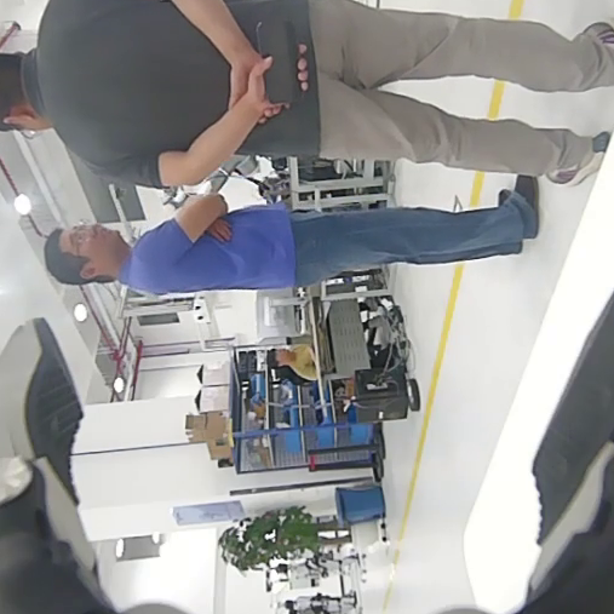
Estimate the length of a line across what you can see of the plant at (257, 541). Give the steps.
Actual span ≈ 111.5 cm
Opposite edges: (220, 553), (317, 523)
Apparent span = sqrt((317 - 220)^2 + (553 - 523)^2) = 102 px
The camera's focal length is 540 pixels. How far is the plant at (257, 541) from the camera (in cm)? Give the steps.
Depth = focal length * actual span / apparent span = 540 * 111.5 / 102 = 590.3 cm
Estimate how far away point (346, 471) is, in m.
5.75
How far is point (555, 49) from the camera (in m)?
1.32
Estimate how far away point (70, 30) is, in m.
1.19
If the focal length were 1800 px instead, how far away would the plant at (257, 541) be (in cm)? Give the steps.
Depth = focal length * actual span / apparent span = 1800 * 111.5 / 102 = 1967.6 cm
